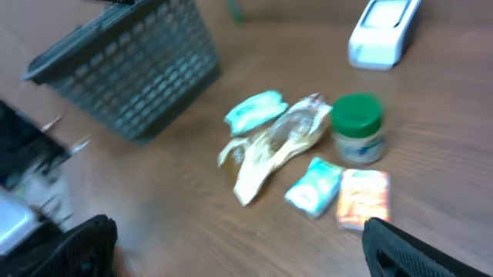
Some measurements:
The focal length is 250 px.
[INFO] fingertip distance (the orange packet @ (365, 184)): 26.8 cm
[INFO] camera-to-teal packet @ (310, 195) distance: 33.4 cm
[INFO] the teal packet @ (310, 195) lateral offset from jaws: 8.8 cm to the right
